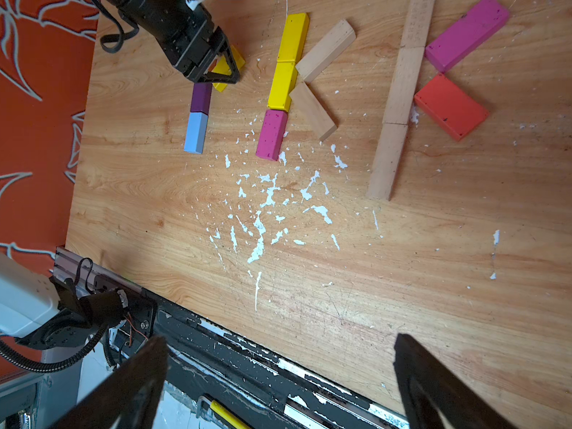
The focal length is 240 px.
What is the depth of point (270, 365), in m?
0.32
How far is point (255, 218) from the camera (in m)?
0.35
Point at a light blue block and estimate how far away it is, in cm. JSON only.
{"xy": [196, 131], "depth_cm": 39.7}
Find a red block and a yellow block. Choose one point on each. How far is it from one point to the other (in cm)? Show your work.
Red block: at (455, 111), depth ≈ 23.2 cm
Yellow block: at (285, 71), depth ≈ 32.5 cm
Offset across the image ≈ 18.4 cm
Depth offset = 32.5 - 23.2 = 9.3 cm
Distance = √(offset across the image² + depth offset²) = √(18.4² + 9.3²) = 20.6 cm
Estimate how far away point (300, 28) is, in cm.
32.0
